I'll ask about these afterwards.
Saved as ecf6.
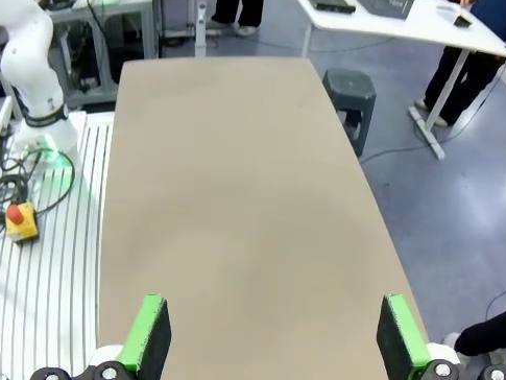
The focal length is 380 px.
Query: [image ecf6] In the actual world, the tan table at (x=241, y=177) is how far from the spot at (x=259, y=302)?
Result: About 29.5 cm.
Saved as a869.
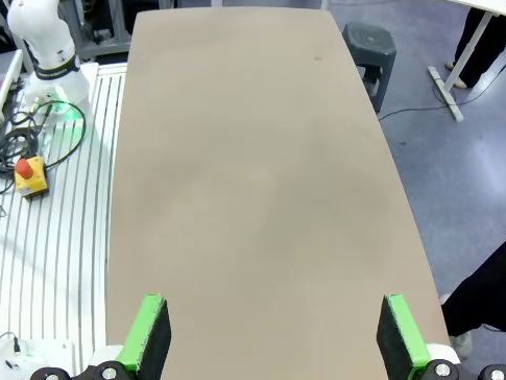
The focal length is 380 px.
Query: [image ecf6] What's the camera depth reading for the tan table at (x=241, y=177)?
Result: It's roughly 84.3 cm from the lens.
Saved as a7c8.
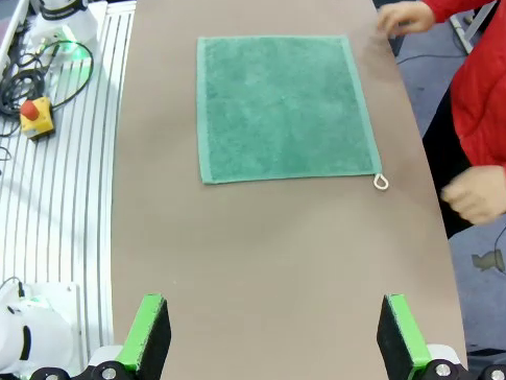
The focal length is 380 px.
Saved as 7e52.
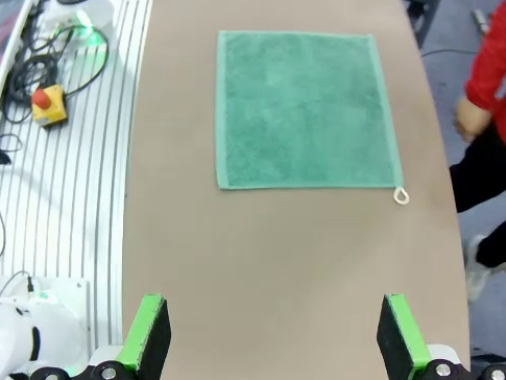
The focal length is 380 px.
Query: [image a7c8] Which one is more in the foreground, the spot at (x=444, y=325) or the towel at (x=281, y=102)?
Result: The spot at (x=444, y=325), I think.
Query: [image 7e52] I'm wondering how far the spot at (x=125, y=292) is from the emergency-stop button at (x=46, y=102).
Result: I get 47.8 cm.
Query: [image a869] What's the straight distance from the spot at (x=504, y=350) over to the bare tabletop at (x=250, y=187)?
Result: ~159.9 cm
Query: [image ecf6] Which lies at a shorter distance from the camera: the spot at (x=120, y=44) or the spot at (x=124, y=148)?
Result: The spot at (x=124, y=148) is nearer the lens.
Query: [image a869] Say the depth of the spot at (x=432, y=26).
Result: It's 279.0 cm away.
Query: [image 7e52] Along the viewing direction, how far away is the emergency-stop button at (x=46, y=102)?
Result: Around 74.9 cm.
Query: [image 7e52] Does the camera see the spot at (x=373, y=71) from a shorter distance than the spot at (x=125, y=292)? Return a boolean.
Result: False
